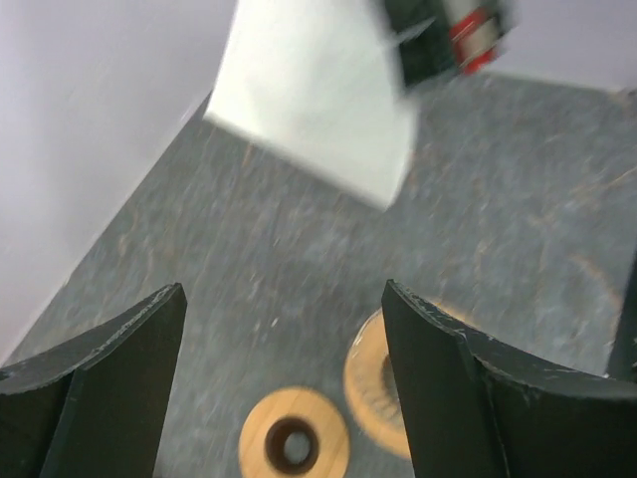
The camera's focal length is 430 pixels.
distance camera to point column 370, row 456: 46.0 centimetres
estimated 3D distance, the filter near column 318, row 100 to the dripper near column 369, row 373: 23.7 centimetres
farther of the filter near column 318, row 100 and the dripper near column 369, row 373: The dripper
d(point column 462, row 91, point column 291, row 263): 38.5 centimetres
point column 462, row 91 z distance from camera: 68.8 centimetres
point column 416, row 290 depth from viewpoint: 54.3 centimetres
